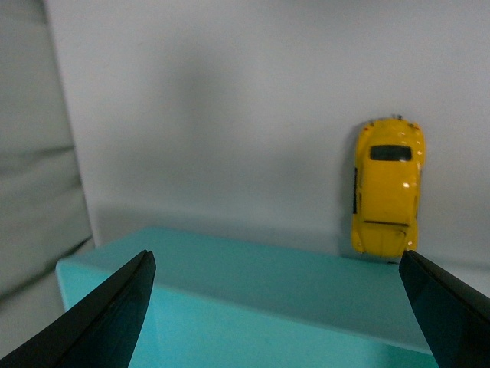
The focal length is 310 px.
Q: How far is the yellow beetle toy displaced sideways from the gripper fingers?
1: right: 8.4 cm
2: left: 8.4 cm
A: 1
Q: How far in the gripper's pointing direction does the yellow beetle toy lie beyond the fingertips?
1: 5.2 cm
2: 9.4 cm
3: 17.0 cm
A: 2
